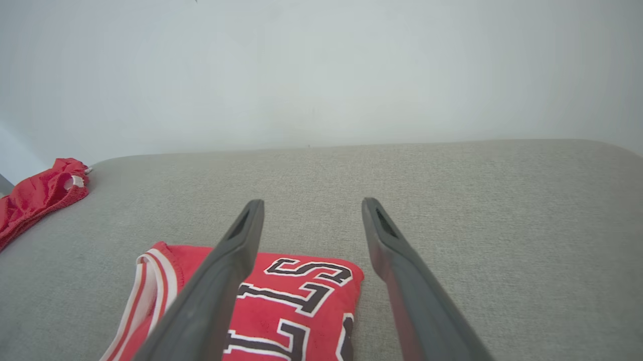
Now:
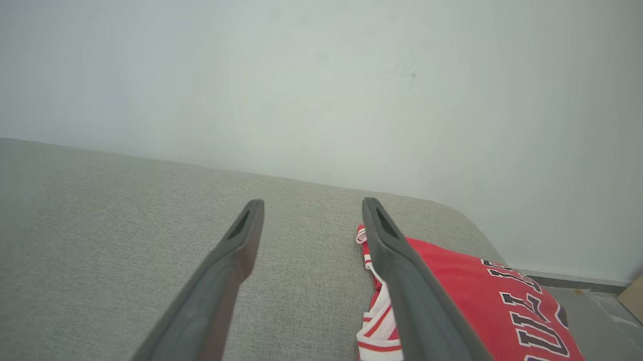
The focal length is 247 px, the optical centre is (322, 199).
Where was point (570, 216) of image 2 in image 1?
out of view
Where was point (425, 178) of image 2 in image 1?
[558, 108]
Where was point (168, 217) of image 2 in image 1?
[286, 214]
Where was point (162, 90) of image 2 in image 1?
[236, 77]
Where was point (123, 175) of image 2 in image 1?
[230, 175]
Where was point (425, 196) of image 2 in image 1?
[558, 131]
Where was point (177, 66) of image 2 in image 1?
[244, 47]
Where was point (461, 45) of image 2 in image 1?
out of view
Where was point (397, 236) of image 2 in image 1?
on the gripper
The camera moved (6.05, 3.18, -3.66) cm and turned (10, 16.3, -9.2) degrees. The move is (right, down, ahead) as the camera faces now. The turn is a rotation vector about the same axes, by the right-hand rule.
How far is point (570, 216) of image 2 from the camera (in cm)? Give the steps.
Same point in image 1: out of view, so can't triangulate
Depth by eye ≈ 64.3 cm
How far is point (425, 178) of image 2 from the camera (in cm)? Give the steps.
Same point in image 1: (558, 108)
Lens distortion: too large to triangulate
Depth by eye ≈ 61.8 cm
